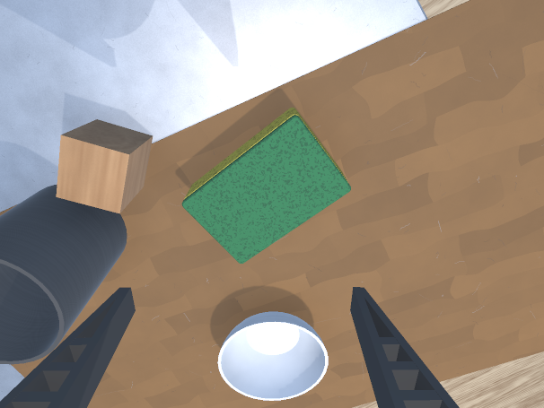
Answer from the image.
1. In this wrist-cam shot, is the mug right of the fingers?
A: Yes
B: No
B: No
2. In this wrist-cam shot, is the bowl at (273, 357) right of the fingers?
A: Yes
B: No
A: Yes
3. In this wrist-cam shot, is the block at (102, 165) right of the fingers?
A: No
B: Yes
A: No
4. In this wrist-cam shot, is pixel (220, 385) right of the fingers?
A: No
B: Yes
A: No
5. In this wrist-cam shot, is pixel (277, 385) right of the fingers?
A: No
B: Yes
B: Yes
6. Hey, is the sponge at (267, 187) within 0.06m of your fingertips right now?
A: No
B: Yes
A: No
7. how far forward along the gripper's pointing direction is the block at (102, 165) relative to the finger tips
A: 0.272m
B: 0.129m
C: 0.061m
B: 0.129m
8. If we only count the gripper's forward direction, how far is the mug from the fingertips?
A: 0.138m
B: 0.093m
B: 0.093m
